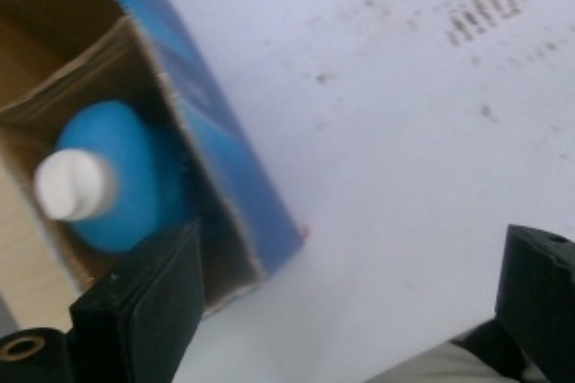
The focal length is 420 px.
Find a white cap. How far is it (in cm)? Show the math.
Position in the image: (75, 182)
Edges: (76, 150), (76, 221)
Span in the image = 221 - 150 = 71 px
True span ≈ 3.2 cm
Distance = focal length · true span / span in the image = 420 · 3.2 / 71 = 18.9 cm
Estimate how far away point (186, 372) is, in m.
0.393
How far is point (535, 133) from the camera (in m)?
0.353
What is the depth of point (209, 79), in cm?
34.1
